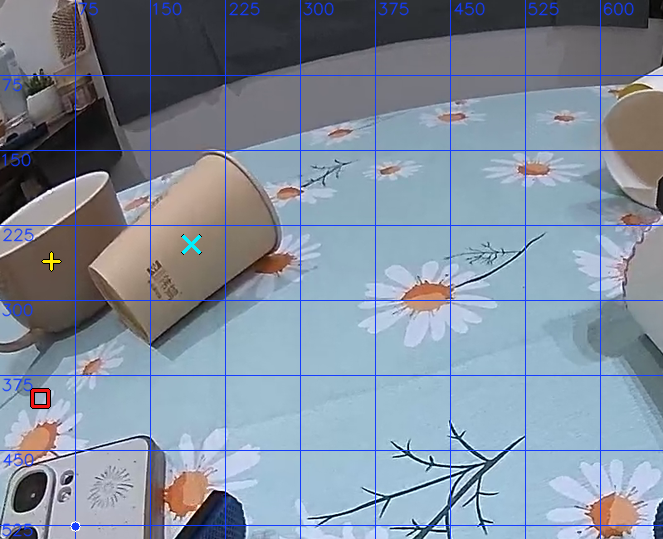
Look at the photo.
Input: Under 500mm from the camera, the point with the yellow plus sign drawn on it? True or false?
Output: true
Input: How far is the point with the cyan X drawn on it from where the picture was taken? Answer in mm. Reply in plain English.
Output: The point with the cyan X drawn on it is at a depth of 240mm.
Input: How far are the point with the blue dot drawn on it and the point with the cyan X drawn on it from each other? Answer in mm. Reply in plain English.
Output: distance from the point with the blue dot drawn on it to the point with the cyan X drawn on it is roughly 136mm
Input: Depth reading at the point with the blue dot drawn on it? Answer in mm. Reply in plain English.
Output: The distance between the lens and the point with the blue dot drawn on it is 148mm.
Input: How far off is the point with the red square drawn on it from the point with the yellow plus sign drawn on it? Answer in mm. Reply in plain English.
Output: Straight-line distance, the point with the yellow plus sign drawn on it to the point with the red square drawn on it: 73mm.
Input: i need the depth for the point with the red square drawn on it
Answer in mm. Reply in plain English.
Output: Judging by eye, the point with the red square drawn on it is 240mm from the camera.
